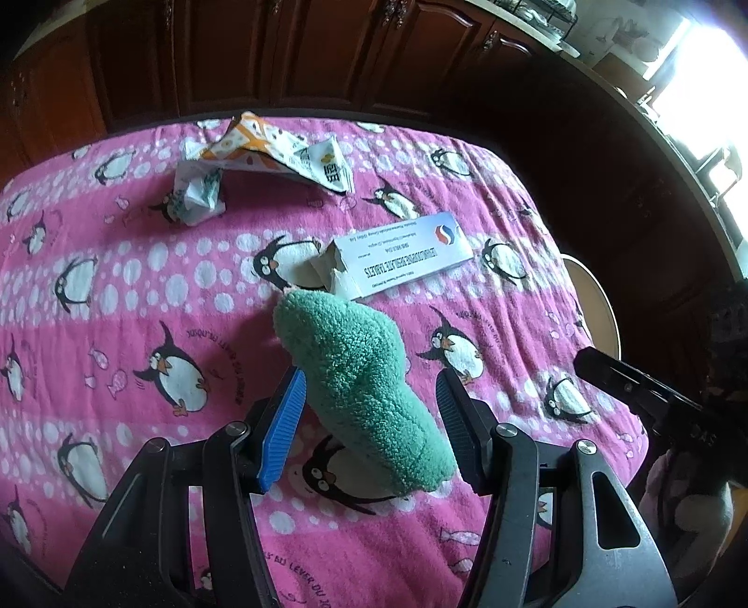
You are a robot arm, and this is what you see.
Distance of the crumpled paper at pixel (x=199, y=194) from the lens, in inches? Approximately 6.6 in
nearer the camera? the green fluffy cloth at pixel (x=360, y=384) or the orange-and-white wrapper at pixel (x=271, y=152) The green fluffy cloth
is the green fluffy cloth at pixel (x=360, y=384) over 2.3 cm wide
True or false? True
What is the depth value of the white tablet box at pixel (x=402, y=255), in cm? Approximately 20.0 cm
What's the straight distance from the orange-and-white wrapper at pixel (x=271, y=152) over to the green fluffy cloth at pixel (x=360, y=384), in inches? Approximately 6.3 in
